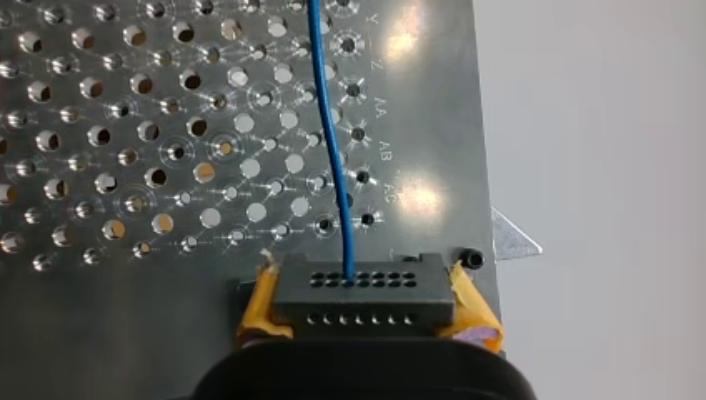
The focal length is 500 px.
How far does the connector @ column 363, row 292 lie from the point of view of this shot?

114 millimetres

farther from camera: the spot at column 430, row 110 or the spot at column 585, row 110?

the spot at column 585, row 110

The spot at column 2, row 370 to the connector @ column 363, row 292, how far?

186 millimetres

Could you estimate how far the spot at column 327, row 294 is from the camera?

113 millimetres

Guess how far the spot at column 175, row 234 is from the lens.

220 millimetres

